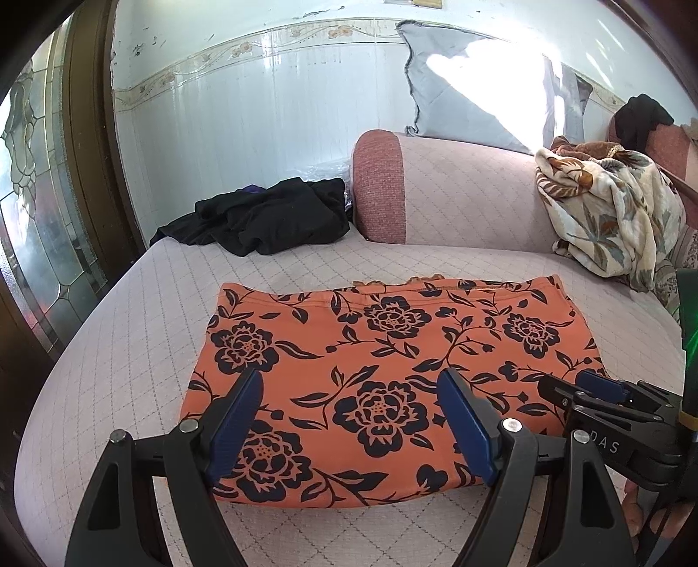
* **farther from viewpoint the spot at pixel (x=246, y=133) vs the spot at pixel (x=551, y=442):** the spot at pixel (x=246, y=133)
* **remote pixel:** not visible
* **pixel of the pale quilted sofa seat:** (x=143, y=305)
